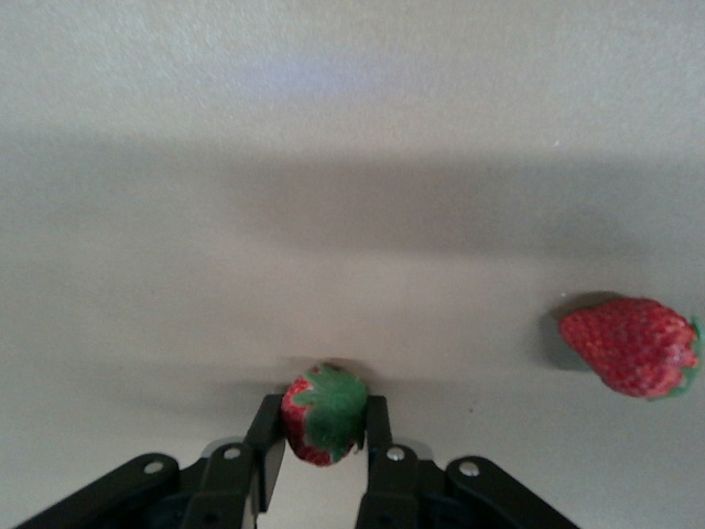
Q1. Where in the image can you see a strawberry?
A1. x=325, y=419

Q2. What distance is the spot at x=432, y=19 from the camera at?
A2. 4.7 in

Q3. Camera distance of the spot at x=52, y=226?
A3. 5.6 in

